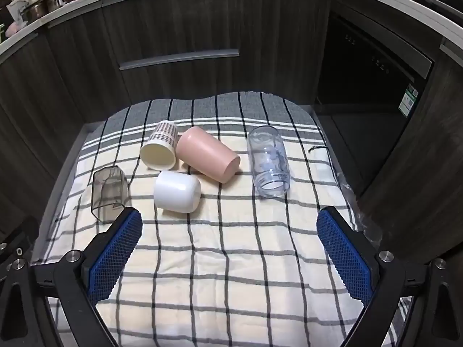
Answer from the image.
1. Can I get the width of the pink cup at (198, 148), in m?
About 0.067 meters.
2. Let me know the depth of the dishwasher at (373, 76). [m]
Roughly 0.579 meters.
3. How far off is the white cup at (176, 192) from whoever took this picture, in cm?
Its depth is about 34.0 centimeters.
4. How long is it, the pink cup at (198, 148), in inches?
Approximately 4.6 inches.
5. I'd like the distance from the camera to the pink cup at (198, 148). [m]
Somewhere near 0.399 meters.
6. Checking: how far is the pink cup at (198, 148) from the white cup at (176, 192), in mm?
Straight line: 95 millimeters.
